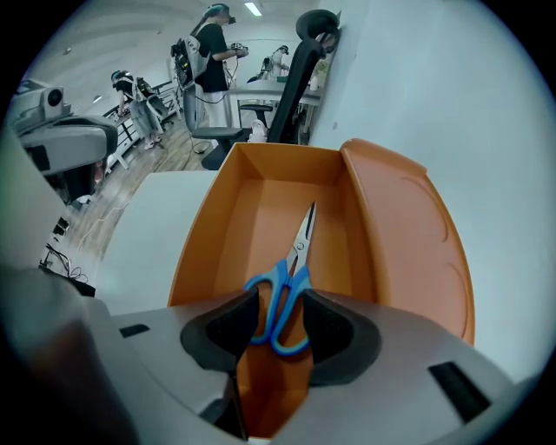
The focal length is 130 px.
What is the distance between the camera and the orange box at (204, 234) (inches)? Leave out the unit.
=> 4.0
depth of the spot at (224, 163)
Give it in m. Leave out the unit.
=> 0.120
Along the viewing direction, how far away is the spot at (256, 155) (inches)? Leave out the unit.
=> 5.8
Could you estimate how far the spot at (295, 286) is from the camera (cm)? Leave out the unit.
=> 10.9
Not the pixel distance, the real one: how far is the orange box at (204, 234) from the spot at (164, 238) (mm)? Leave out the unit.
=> 94
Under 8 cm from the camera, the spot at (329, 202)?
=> no
